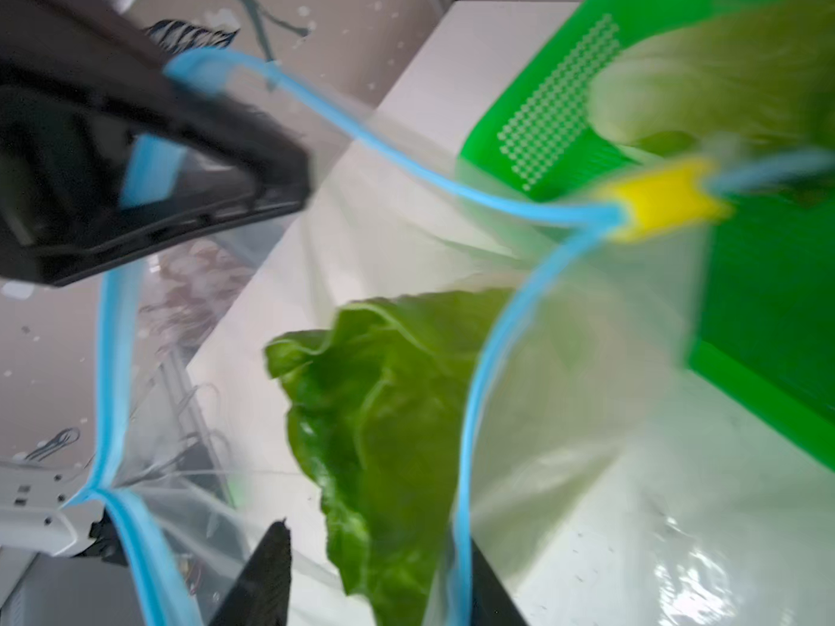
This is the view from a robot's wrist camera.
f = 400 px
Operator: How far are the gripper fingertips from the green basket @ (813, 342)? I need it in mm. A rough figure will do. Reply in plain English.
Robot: Close to 332mm.
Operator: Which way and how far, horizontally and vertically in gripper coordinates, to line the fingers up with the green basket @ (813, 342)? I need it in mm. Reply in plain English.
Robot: Go 288mm right and 43mm down.
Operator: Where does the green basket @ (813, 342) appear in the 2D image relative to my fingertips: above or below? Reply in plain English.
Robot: In the 2D image, the green basket @ (813, 342) is above the fingertips.
